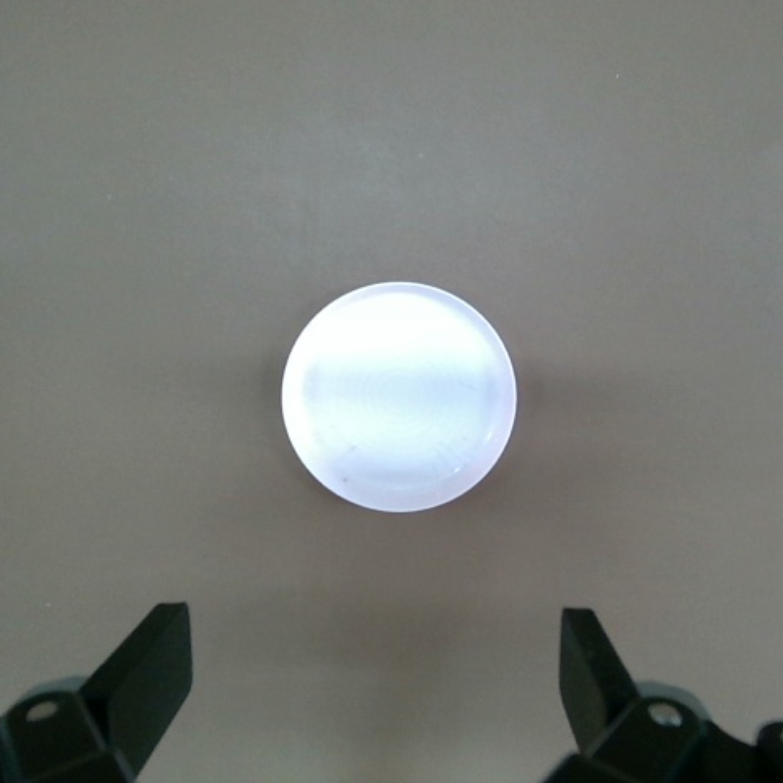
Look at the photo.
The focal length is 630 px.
Question: Under 30 in from my fingertips to the white plate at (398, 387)? Format: JSON
Answer: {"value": true}

